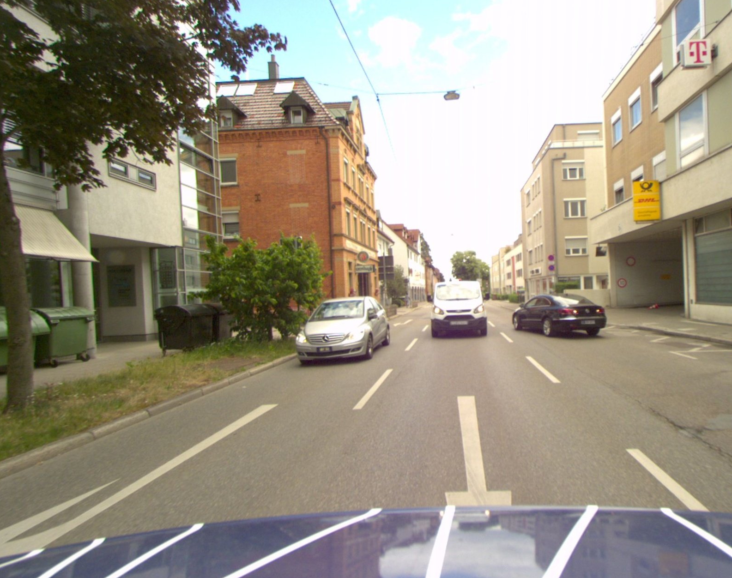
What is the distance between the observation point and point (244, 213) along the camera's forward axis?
26795 mm

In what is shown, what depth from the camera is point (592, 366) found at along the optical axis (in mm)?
8310

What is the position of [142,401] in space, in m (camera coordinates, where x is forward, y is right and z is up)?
(8.03, -3.65, -1.92)

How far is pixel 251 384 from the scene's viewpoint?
9515mm

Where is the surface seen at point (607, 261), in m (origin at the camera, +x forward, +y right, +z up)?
(27.50, 17.40, 1.99)

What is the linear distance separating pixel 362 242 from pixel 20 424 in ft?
80.6

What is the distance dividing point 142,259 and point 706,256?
70.3ft

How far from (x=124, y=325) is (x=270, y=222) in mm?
10596

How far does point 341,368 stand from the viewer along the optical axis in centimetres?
1043

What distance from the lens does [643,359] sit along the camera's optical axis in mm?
8747

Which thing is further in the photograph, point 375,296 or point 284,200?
point 375,296

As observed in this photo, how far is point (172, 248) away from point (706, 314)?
20457 mm

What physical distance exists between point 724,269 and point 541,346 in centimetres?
783

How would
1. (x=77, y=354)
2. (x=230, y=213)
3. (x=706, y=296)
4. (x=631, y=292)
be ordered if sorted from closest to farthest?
(x=77, y=354)
(x=706, y=296)
(x=631, y=292)
(x=230, y=213)

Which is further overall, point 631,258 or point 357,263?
point 357,263

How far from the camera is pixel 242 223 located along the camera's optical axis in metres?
26.8

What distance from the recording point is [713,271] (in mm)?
13306

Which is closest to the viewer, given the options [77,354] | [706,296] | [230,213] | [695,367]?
[695,367]

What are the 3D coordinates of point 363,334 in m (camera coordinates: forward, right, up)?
(10.42, 0.03, -1.10)

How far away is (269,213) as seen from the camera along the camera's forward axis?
26.4 meters

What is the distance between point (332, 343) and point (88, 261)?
700 cm

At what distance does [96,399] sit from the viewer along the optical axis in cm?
812

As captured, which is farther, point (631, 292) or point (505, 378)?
point (631, 292)
